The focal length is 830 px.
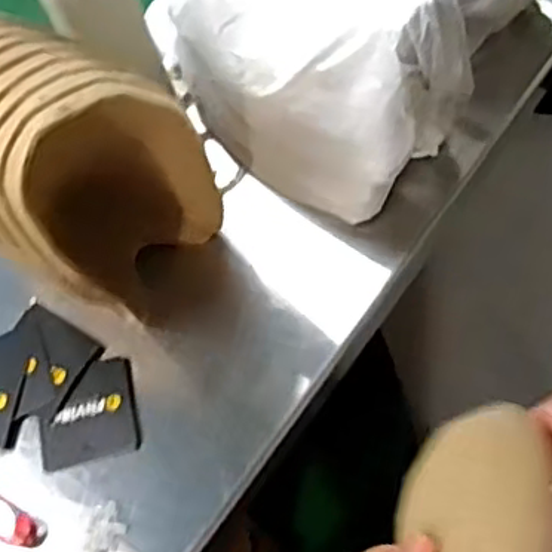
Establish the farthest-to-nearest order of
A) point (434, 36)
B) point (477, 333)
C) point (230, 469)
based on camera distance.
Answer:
1. point (477, 333)
2. point (230, 469)
3. point (434, 36)

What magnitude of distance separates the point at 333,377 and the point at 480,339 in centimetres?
28.0

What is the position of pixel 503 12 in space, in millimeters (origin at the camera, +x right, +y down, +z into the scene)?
(127, -147, 454)

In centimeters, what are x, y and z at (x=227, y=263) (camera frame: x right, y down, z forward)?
(-2.8, -0.7, 49.0)

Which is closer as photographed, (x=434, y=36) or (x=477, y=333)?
(x=434, y=36)

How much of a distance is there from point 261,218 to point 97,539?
1.276 ft

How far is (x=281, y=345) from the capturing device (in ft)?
1.504

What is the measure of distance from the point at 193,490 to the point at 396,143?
0.675 ft

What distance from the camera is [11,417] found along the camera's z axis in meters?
0.460

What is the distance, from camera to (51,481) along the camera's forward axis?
44.6cm

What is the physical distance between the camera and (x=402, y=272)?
1.557 ft

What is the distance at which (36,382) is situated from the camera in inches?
18.25

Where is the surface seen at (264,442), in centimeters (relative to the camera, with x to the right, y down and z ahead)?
(-0.6, 8.7, 44.2)

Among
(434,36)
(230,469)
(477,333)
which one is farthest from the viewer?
(477,333)

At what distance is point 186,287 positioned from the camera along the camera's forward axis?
1.591 feet

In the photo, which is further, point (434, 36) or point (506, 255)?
point (506, 255)

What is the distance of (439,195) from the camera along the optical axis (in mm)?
505

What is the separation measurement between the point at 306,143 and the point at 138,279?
0.416 feet

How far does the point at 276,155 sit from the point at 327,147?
37mm

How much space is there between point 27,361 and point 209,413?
0.346ft

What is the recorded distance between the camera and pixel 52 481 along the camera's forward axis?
0.446 m

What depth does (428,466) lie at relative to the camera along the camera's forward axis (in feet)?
1.524

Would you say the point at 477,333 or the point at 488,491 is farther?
the point at 477,333
